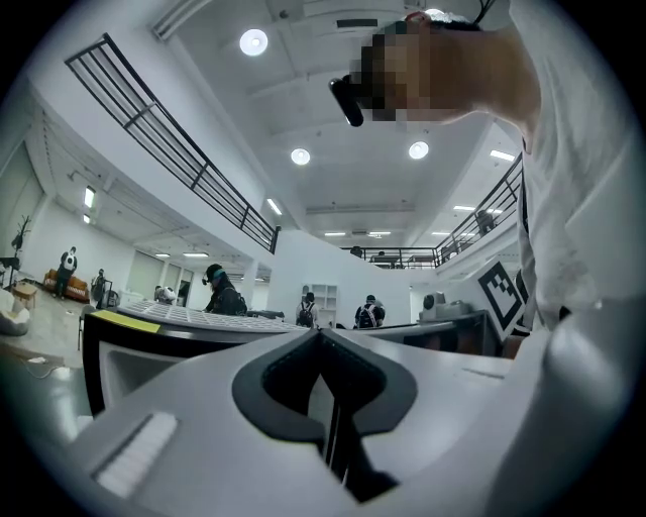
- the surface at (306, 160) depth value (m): 3.87
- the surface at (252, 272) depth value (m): 3.87
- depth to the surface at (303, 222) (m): 7.73
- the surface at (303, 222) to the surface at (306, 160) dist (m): 4.02
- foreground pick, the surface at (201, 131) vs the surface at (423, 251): surface at (201, 131)
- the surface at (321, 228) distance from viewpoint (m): 8.57
